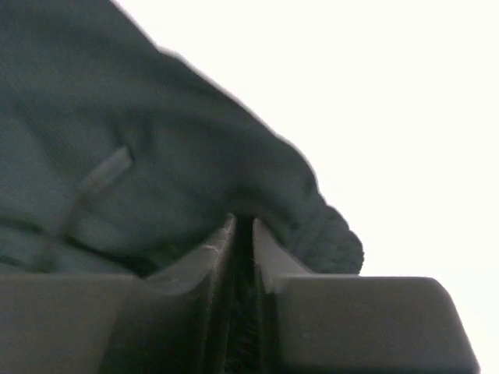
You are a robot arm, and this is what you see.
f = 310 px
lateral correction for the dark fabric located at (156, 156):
Left
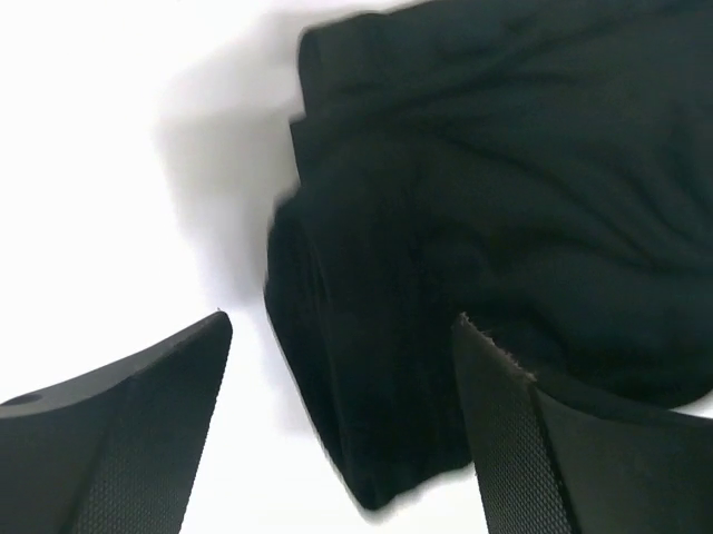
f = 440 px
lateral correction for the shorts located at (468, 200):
Right
